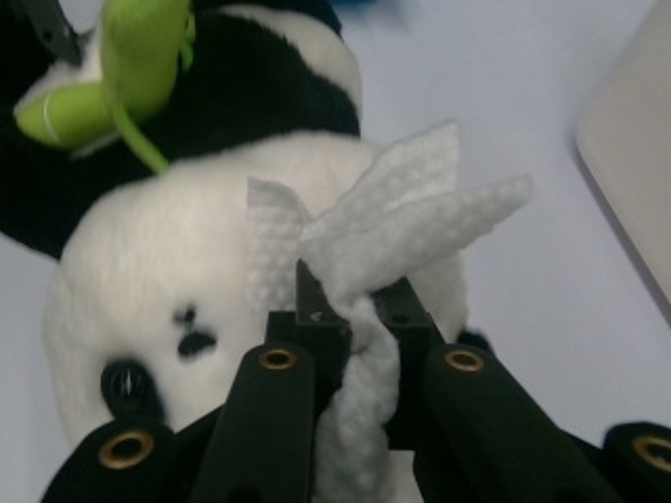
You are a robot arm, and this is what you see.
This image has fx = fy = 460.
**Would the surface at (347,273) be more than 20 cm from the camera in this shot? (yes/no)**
No.

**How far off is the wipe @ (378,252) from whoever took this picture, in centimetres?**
8.9 cm.

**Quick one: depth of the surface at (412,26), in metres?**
0.318 m.

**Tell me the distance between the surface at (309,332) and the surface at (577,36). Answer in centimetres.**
34.0 cm.

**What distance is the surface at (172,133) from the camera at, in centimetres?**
12.8 cm.

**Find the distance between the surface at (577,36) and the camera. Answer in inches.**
12.8 in.

